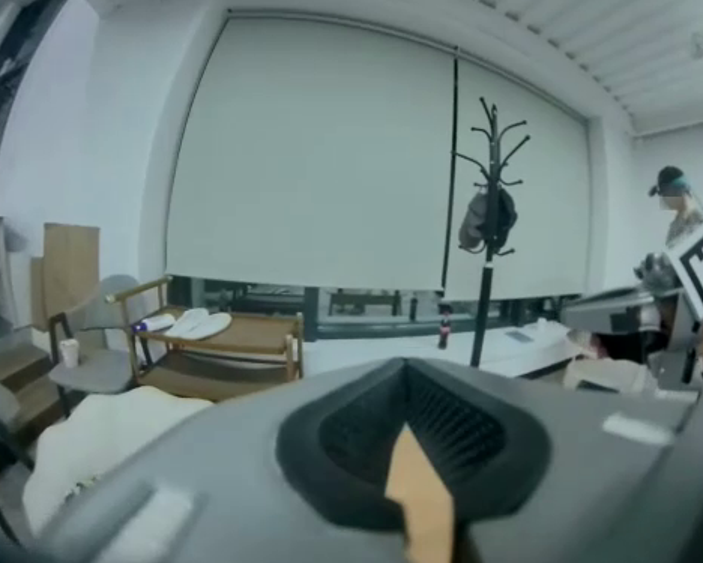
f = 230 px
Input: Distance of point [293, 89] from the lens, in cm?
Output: 111.0 centimeters.
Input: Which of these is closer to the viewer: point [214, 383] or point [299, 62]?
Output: Point [214, 383].
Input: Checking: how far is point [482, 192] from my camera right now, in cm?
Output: 88.0 centimeters.
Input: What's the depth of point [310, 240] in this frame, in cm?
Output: 130.5 centimeters.
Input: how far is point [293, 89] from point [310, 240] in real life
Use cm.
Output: 96.0 centimeters.
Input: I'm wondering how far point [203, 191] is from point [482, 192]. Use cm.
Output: 152.6 centimeters.
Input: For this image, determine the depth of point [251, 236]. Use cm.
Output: 126.9 centimeters.
